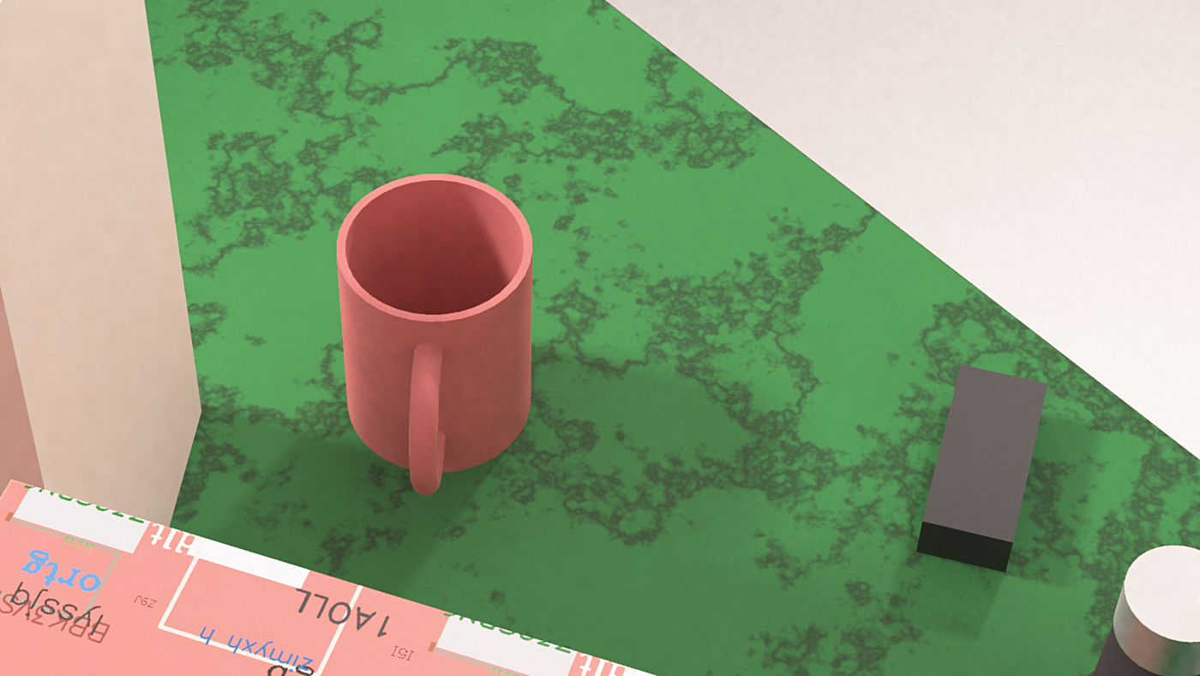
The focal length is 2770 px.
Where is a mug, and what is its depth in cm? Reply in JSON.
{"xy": [436, 357], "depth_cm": 95.9}
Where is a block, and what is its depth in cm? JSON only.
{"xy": [982, 468], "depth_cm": 100.5}
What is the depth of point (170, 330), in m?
0.966
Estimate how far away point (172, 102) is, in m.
1.136
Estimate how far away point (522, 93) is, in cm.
114.5
